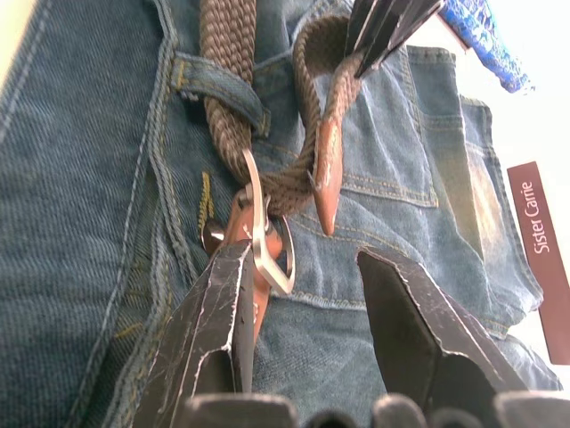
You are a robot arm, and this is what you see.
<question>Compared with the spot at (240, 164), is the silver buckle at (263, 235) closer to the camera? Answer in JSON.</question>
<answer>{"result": true}</answer>
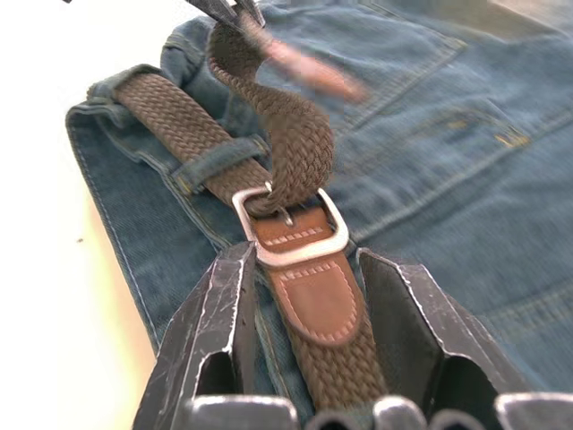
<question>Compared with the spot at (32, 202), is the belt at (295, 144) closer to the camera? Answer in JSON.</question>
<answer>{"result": true}</answer>
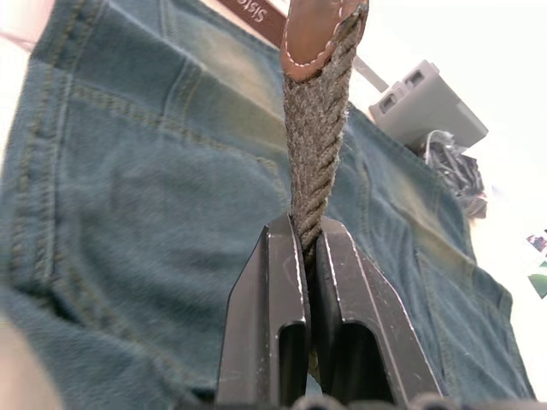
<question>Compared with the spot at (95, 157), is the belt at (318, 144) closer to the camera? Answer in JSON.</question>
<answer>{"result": true}</answer>
